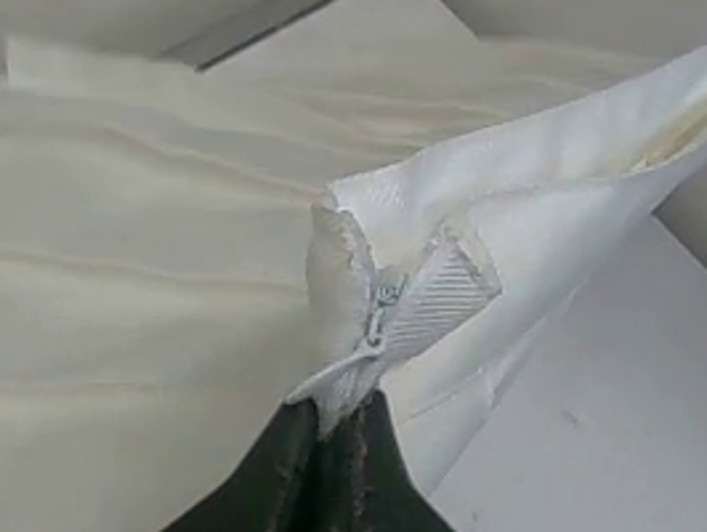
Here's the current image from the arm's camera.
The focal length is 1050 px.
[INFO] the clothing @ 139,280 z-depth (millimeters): 630
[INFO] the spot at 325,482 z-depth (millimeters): 106
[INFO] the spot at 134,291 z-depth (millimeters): 628
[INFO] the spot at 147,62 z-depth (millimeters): 726
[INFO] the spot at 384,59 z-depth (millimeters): 853
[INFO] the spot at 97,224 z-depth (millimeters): 641
